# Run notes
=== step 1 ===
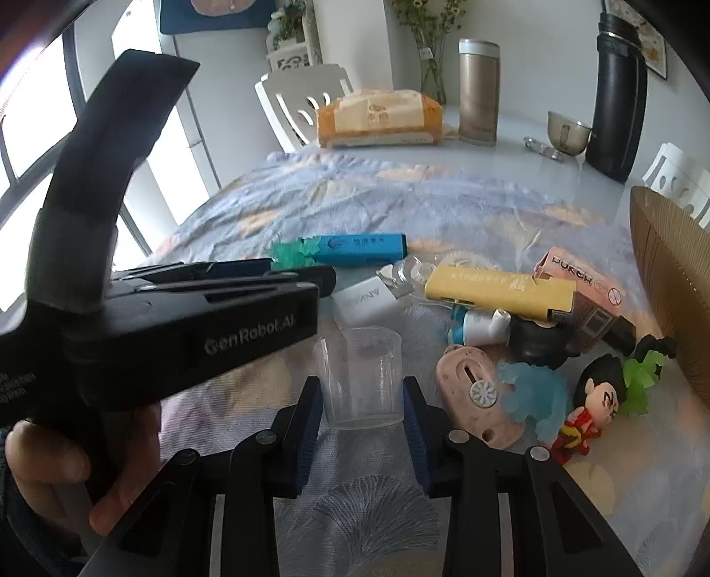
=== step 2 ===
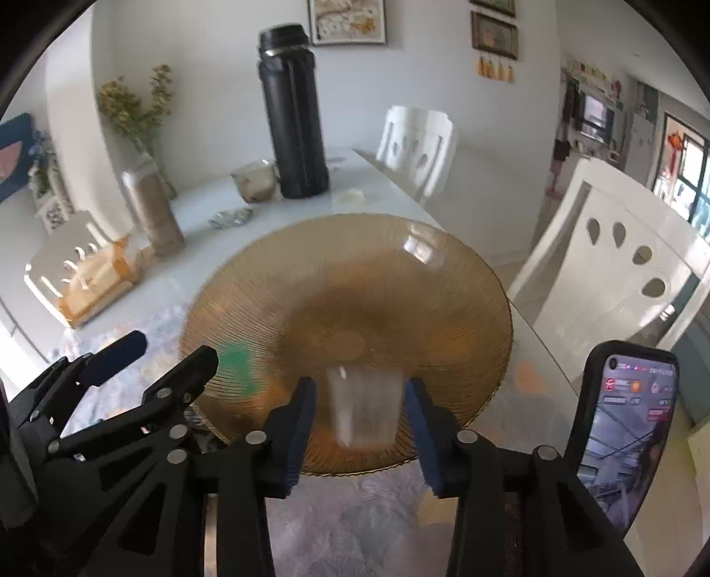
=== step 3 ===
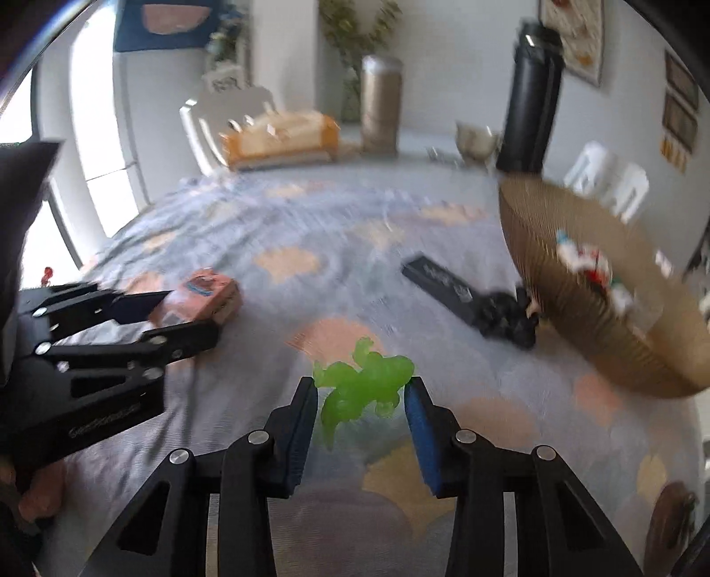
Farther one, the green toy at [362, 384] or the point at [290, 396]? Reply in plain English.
The point at [290, 396] lies farther out.
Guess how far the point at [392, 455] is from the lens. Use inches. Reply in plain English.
The camera is 4.6 inches from the point at [392, 455].
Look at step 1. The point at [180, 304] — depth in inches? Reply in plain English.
Maybe 2.4 inches.
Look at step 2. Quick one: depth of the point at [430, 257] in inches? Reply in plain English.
The camera is 10.5 inches from the point at [430, 257].
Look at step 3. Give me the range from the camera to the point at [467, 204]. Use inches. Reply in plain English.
12.2 inches or so.
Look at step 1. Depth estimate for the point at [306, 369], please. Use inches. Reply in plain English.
Looks like 5.6 inches.
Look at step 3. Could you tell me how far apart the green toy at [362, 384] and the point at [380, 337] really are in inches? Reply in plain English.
It's about 2.2 inches.
